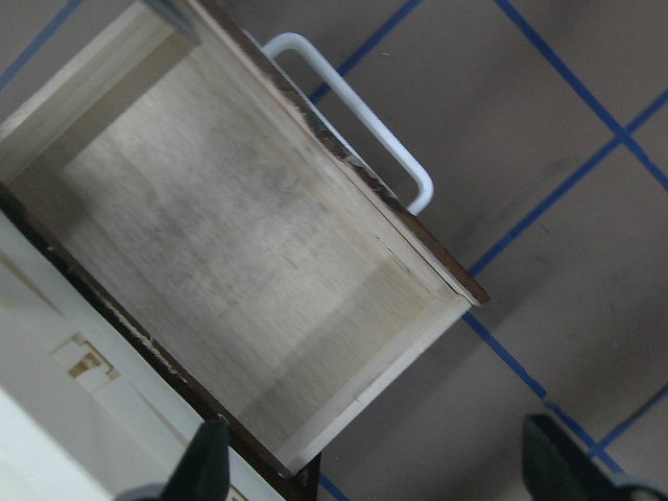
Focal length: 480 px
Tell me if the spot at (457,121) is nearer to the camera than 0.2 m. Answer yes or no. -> No.
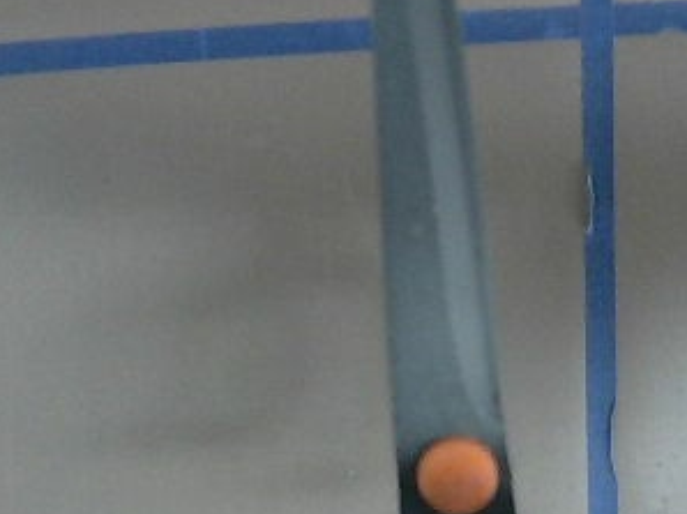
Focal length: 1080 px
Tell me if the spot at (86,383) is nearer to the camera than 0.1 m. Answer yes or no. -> No.
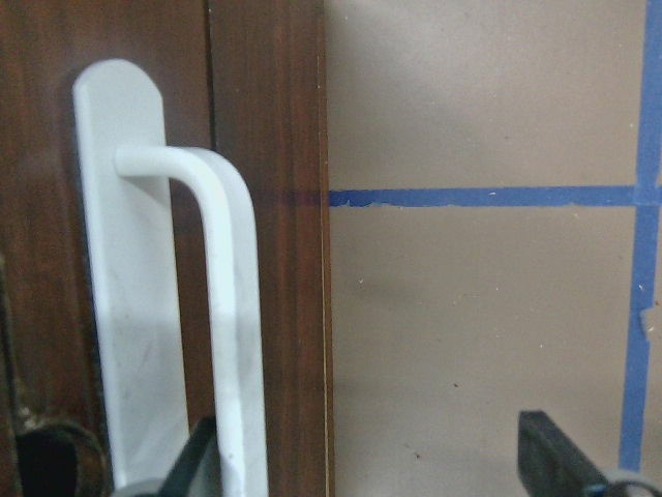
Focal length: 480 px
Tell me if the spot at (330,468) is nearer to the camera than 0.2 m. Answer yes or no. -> No.
